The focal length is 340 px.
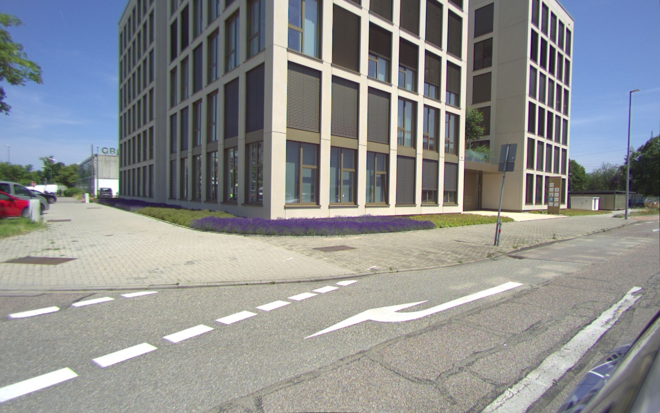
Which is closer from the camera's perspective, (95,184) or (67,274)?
(67,274)

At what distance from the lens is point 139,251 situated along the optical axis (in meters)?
8.94

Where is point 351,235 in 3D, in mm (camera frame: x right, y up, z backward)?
(998, -1187, -12963)

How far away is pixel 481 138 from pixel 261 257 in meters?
34.9

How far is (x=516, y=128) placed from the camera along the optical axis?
34.3 metres

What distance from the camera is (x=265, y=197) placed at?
51.5ft

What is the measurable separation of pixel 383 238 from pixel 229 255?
19.5 ft

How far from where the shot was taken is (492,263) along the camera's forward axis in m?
9.08

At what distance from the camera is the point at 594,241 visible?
45.1 ft

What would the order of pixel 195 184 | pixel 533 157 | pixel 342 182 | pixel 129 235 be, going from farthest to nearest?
pixel 533 157
pixel 195 184
pixel 342 182
pixel 129 235

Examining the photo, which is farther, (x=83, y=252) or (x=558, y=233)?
(x=558, y=233)

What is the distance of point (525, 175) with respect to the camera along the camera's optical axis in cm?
3372

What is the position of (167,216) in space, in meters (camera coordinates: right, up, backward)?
(-7.47, -0.65, -16.08)

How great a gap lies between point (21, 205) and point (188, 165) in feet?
30.8

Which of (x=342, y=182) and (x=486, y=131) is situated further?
(x=486, y=131)

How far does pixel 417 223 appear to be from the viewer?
51.5 ft

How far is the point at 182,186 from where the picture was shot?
1023 inches

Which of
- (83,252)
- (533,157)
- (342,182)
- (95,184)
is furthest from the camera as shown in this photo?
(95,184)

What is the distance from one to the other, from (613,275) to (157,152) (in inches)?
1294

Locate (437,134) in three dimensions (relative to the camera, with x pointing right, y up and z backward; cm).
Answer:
(793, 464, -2418)

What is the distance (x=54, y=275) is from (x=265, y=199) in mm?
9645

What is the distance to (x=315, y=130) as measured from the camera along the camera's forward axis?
1699 centimetres

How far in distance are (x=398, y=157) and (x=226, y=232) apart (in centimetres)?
1273
